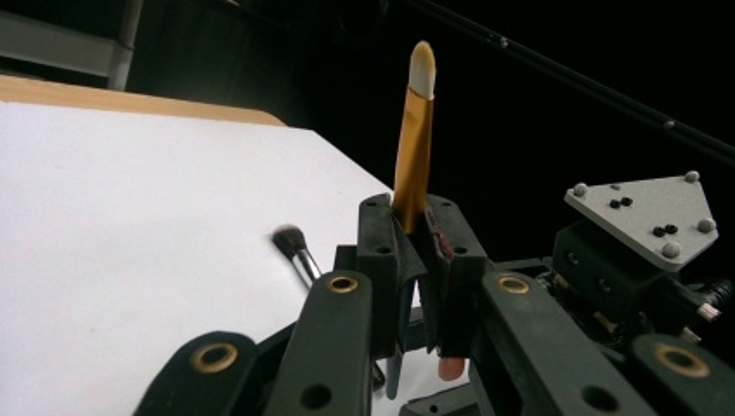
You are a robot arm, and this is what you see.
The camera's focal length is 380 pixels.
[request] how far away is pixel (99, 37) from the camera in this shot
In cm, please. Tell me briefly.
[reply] The camera is separated from pixel (99, 37) by 142.5 centimeters.
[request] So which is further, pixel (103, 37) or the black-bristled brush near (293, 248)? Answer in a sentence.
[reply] Of pixel (103, 37) and the black-bristled brush near (293, 248), the more distant from the viewpoint is pixel (103, 37).
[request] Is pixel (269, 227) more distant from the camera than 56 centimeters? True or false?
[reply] False
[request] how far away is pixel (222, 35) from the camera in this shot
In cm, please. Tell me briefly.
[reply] In camera coordinates, pixel (222, 35) has a depth of 148.1 centimeters.
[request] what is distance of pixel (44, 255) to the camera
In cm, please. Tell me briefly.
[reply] From the lens, pixel (44, 255) is about 20.4 centimeters away.
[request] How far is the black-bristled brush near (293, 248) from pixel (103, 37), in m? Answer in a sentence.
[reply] The distance separating the black-bristled brush near (293, 248) and pixel (103, 37) is roughly 1.637 meters.
